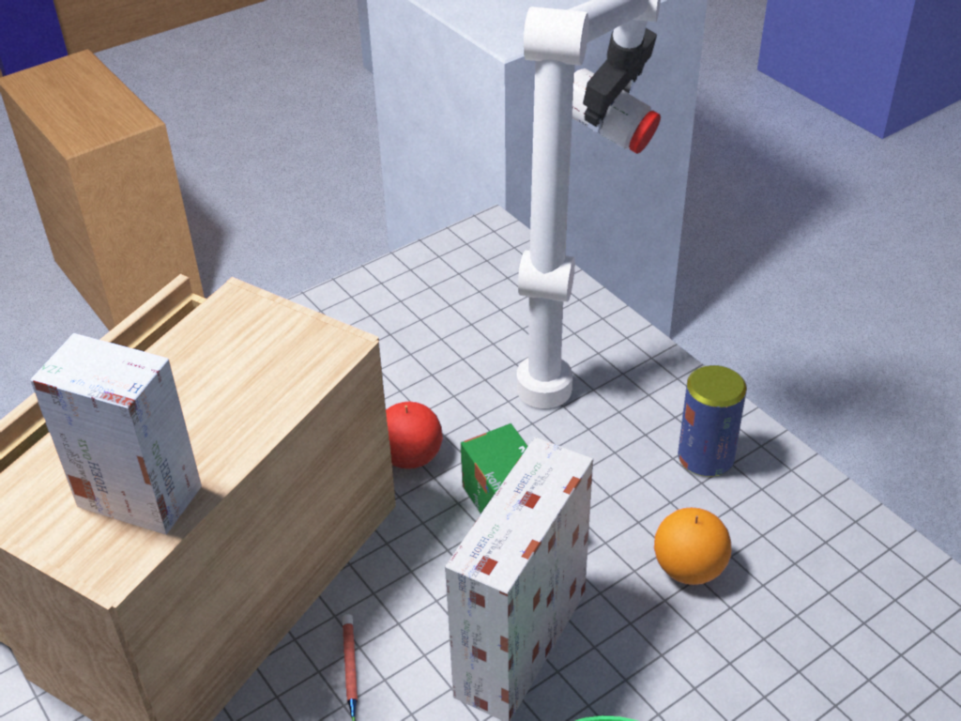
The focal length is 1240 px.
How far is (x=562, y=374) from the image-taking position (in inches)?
59.52

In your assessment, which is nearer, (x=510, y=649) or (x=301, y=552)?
(x=510, y=649)

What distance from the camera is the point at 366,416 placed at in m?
1.270

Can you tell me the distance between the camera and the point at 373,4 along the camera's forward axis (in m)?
2.335

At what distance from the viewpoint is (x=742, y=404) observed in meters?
1.367

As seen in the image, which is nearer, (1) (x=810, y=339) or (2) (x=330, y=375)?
(2) (x=330, y=375)

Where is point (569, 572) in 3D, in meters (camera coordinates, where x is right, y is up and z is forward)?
(0.088, -0.209, 1.226)

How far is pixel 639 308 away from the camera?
2689 mm

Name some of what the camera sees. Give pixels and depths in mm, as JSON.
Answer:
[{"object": "box", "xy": [118, 432], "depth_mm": 982}, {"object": "pen", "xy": [350, 664], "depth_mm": 1244}]

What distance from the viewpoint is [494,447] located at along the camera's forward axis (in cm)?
136.9

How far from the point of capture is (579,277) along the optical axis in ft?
5.587

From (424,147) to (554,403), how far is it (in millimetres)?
1031

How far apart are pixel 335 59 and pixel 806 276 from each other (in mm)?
1647

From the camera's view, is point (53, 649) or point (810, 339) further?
point (810, 339)

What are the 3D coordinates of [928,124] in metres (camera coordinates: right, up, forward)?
(1.260, 0.663, 3.484)

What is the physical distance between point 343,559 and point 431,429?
0.181 metres

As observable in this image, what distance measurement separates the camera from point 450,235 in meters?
1.779

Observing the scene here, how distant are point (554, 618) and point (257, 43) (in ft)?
10.001
